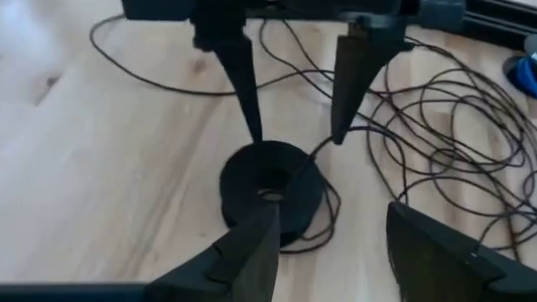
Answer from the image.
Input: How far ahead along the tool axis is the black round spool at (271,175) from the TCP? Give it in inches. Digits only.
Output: 4.3
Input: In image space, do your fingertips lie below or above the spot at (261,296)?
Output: above
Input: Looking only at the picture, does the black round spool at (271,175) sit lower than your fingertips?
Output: no
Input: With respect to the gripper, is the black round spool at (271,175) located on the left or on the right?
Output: left
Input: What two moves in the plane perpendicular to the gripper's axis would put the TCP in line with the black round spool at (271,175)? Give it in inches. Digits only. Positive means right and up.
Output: [-1.3, -1.2]
